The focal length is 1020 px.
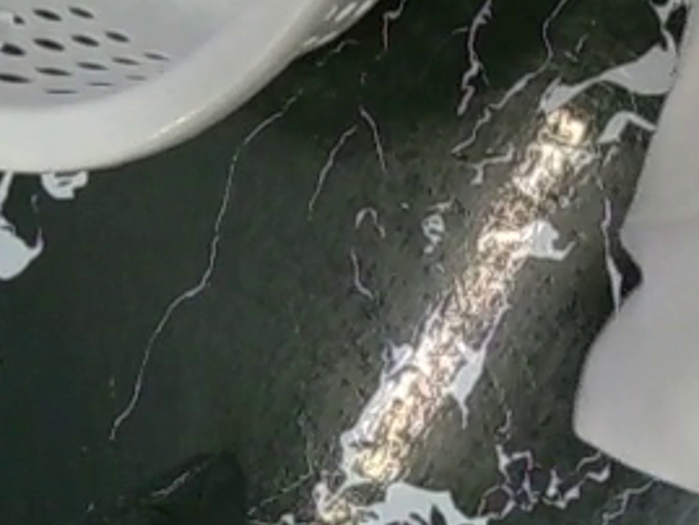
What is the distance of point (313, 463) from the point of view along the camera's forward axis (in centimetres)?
27.7

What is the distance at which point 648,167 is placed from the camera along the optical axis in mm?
234

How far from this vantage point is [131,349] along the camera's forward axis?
29.5 cm

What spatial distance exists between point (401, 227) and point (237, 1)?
0.222ft

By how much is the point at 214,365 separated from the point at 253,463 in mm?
29

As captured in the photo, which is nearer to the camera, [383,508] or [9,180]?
[383,508]

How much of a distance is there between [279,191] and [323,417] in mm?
60

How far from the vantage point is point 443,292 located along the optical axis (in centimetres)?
25.7

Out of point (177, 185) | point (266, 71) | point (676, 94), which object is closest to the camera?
point (266, 71)

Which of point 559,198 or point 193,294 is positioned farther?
point 193,294

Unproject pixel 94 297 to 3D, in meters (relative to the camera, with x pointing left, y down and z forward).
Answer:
(0.069, 0.010, 0.297)

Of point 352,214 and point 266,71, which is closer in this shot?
point 266,71

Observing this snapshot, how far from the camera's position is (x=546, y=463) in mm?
252

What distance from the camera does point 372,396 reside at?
0.880 feet

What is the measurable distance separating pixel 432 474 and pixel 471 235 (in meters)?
0.064

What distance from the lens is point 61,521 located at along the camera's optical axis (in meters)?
0.311

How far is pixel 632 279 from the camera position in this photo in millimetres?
238

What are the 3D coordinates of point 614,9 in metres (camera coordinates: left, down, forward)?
(-0.061, -0.059, 0.234)

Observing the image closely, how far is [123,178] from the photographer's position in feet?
0.950

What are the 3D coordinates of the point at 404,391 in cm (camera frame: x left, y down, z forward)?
(-1.4, 3.4, 26.5)

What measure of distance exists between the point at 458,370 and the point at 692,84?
91 millimetres

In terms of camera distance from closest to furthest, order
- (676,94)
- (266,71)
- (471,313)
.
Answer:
(266,71), (676,94), (471,313)
